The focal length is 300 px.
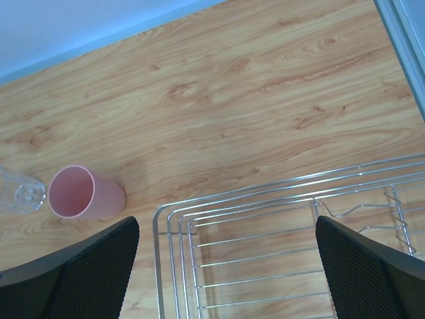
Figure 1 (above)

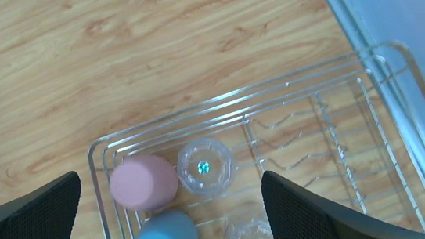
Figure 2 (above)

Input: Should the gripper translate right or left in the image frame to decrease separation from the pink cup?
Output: left
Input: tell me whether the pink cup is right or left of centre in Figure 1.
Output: left
